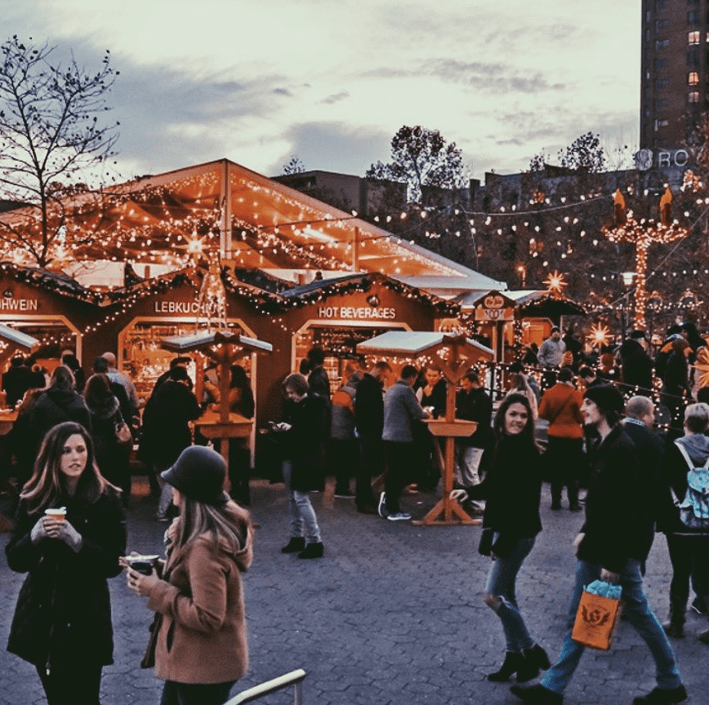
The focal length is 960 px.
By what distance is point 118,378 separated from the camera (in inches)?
462

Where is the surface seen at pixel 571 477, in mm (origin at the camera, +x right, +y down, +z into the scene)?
(2542, 1471, 11320)

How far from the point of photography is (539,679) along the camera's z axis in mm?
5903

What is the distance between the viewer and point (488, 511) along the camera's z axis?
228 inches

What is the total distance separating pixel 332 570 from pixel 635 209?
34.7 meters

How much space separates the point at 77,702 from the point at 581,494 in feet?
32.4

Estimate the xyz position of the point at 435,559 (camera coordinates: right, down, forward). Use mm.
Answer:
(766, 1952, 9052)

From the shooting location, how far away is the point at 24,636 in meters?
3.96

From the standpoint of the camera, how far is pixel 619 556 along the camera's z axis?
16.9 ft

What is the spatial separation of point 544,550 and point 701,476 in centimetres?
300

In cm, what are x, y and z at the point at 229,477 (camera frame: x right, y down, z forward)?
(-154, 155, 1180)

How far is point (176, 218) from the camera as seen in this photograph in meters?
17.9

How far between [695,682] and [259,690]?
3658 mm

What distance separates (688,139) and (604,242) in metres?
5.10

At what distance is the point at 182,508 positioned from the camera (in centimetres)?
367

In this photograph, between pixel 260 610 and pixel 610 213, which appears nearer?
pixel 260 610

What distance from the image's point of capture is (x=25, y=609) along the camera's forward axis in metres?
4.02

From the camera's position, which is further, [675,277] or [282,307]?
[675,277]

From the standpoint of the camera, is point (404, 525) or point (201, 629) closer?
point (201, 629)

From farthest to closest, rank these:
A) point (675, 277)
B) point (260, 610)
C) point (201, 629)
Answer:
point (675, 277), point (260, 610), point (201, 629)

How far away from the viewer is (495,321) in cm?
2395

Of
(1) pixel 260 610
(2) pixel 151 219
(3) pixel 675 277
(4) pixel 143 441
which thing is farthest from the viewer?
(3) pixel 675 277

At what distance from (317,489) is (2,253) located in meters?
10.9
